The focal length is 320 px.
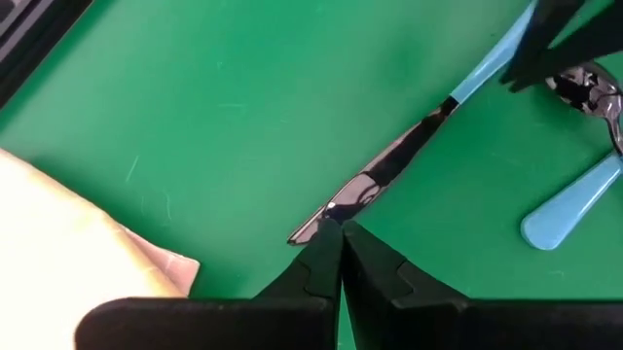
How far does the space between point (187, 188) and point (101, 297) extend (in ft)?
0.240

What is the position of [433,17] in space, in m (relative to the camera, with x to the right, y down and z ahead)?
(0.076, -0.101, 0.197)

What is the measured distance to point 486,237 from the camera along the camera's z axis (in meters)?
0.180

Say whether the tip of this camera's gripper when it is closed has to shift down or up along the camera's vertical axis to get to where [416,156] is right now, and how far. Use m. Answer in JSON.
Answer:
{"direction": "up", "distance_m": 0.032}

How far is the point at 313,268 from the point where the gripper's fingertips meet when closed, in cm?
4.3

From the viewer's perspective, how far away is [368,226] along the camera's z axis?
0.186m

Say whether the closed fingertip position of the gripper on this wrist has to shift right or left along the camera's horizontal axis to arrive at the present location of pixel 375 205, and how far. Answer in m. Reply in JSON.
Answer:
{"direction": "right", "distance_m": 0.026}

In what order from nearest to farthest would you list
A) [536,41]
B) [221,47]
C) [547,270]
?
[536,41] < [547,270] < [221,47]

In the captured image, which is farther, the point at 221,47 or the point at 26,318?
the point at 221,47

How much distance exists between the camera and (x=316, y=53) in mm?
200

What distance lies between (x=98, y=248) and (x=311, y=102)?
0.145m

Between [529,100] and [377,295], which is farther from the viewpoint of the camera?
[529,100]

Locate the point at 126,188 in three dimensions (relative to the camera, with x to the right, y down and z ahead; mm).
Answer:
(-120, 6, 201)

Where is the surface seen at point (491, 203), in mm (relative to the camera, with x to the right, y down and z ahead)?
(103, 15, 182)

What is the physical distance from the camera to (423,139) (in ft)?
0.618

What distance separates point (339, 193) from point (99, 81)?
0.178 metres

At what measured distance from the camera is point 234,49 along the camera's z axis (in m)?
0.205

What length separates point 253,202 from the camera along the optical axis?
19.3cm

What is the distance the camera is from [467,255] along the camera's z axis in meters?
0.179

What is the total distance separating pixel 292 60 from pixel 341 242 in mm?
150

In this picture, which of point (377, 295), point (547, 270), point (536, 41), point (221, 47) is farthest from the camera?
point (221, 47)

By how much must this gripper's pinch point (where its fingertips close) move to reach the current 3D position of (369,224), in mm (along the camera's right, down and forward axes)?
(23, 8, 76)

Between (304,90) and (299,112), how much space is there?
14 millimetres

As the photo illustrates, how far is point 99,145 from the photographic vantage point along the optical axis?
205 mm

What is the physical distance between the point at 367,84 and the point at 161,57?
0.452 feet

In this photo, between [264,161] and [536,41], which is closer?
[536,41]

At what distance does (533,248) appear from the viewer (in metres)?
0.177
